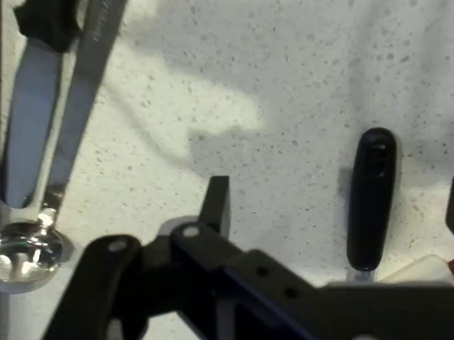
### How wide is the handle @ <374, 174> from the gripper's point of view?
2.7 cm.

